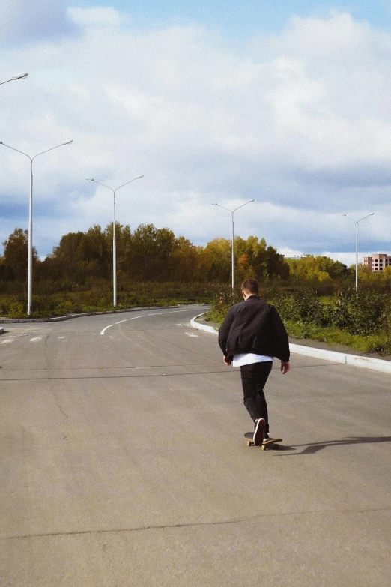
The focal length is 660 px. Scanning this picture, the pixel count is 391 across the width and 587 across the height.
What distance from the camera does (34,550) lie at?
3934 millimetres

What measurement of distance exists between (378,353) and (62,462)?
991 cm

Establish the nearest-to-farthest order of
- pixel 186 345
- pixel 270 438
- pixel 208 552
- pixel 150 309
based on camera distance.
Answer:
pixel 208 552
pixel 270 438
pixel 186 345
pixel 150 309

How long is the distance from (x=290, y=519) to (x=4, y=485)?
235 centimetres

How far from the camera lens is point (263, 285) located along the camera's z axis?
44406mm

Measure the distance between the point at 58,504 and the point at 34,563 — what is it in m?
1.07

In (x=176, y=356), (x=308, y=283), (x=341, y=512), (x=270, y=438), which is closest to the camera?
(x=341, y=512)

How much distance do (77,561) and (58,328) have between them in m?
25.2

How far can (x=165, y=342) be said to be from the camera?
20734mm

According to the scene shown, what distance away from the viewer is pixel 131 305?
5328cm

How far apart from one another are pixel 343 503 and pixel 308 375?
7.86 meters

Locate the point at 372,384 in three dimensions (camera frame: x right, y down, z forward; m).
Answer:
(3.01, 1.55, 11.14)

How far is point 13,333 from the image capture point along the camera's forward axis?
26047 millimetres

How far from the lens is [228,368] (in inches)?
542

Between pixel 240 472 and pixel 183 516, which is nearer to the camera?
pixel 183 516

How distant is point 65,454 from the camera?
6367mm

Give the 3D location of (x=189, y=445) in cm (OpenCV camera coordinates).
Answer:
(-6, 154, 665)

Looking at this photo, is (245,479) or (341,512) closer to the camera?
(341,512)

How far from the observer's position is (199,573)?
11.7 ft

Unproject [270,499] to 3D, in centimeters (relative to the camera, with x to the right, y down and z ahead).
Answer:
(56, 153, 488)

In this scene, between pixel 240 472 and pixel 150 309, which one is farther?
pixel 150 309

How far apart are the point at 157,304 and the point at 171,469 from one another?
4995cm

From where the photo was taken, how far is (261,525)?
4305mm
